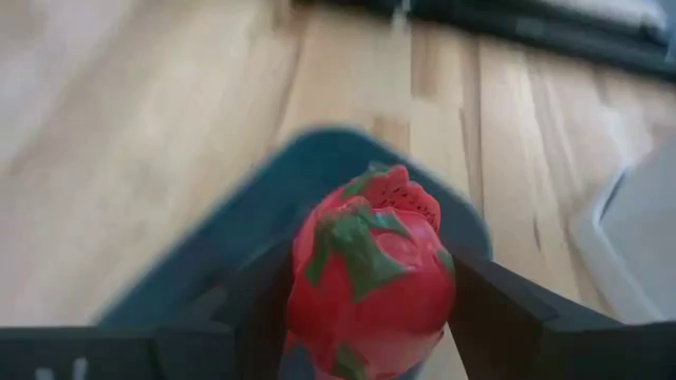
the green leaf cap at pixel (354, 245)/the spot at (51, 205) farther from lens - the spot at (51, 205)
the spot at (105, 184) depth value - 195mm
distance camera to the spot at (354, 52) - 292mm
the spot at (489, 284) observed depth - 75mm
the spot at (489, 284)–the spot at (51, 205) distance - 217mm
the spot at (148, 78) depth estimate - 239mm
the spot at (324, 34) depth value - 298mm
the spot at (424, 102) camera depth - 276mm
